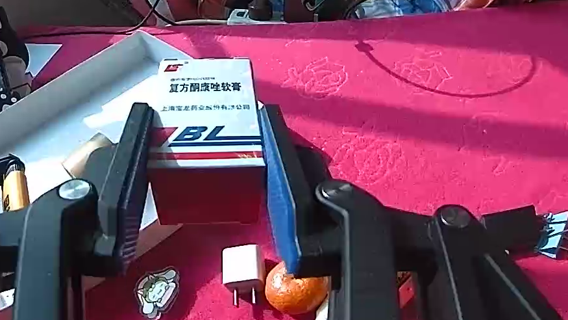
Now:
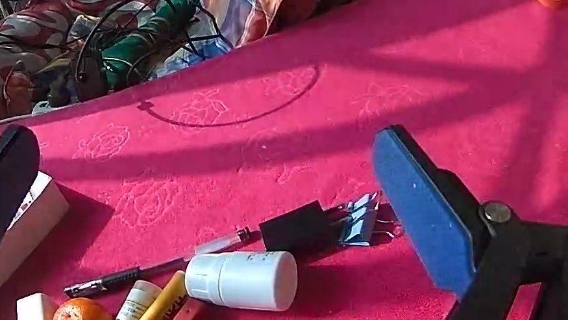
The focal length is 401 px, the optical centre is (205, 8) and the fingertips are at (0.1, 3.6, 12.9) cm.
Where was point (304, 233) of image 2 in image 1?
[517, 235]
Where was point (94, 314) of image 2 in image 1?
[319, 280]
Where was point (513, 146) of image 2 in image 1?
out of view
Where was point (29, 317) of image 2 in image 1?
[239, 270]
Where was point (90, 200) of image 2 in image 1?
[304, 141]
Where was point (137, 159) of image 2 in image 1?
[358, 107]
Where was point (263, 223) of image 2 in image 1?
[487, 215]
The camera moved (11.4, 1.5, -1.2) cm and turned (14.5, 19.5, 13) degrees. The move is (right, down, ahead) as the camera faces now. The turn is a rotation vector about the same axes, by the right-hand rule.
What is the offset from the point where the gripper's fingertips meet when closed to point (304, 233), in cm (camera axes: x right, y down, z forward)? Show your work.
Match in image 1: (517, 235)
Lens distortion: too large to triangulate
Depth: about 20.3 cm
Right of the camera: about 5.8 cm
Down from the camera: about 13.1 cm
Offset = (right, down, depth) - fingertips = (5.8, 13.1, 20.3) - (0.1, 3.6, 12.9) = (5.7, 9.5, 7.4) cm
Is that point where the fingertips would close? no
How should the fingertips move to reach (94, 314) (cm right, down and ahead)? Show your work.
Match in image 1: (319, 280)
Lens distortion: too large to triangulate
Depth: about 18.2 cm
Right of the camera: about -6.7 cm
Down from the camera: about 18.3 cm
Offset = (right, down, depth) - fingertips = (-6.7, 18.3, 18.2) - (0.1, 3.6, 12.9) = (-6.8, 14.7, 5.3) cm
Is that point where the fingertips would close? no
